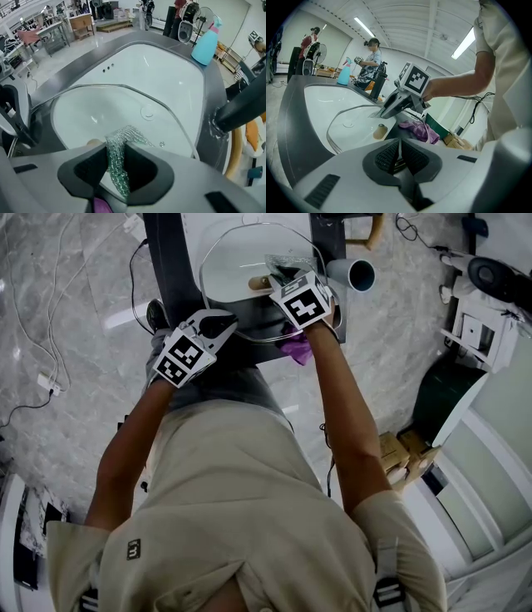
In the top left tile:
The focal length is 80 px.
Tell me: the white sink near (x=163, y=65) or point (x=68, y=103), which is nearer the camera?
Point (x=68, y=103).
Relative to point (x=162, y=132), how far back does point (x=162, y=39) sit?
0.061 m.
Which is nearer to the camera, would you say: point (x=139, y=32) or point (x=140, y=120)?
Point (x=140, y=120).
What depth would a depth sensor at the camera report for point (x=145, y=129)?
0.291 m.
